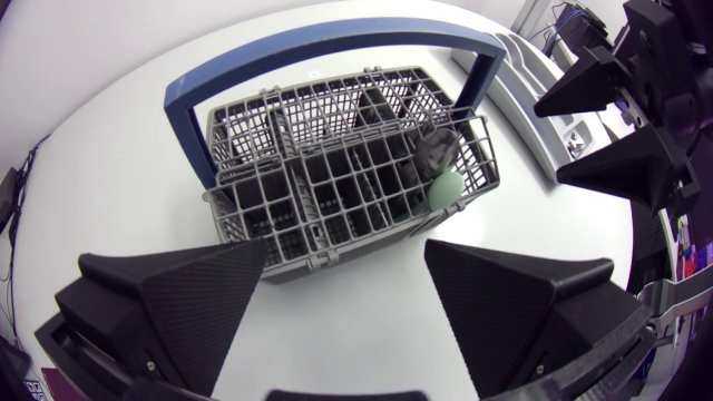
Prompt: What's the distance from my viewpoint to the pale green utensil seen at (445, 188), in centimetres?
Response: 15.5 cm.

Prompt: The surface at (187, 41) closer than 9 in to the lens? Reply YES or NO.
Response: NO.

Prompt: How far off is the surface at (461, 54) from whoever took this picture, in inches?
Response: 16.3 in.

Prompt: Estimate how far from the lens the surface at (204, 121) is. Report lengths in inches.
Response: 12.9 in.

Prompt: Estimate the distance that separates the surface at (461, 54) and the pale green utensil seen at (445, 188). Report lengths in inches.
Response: 15.7 in.

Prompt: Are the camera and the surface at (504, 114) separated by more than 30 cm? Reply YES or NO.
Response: YES.

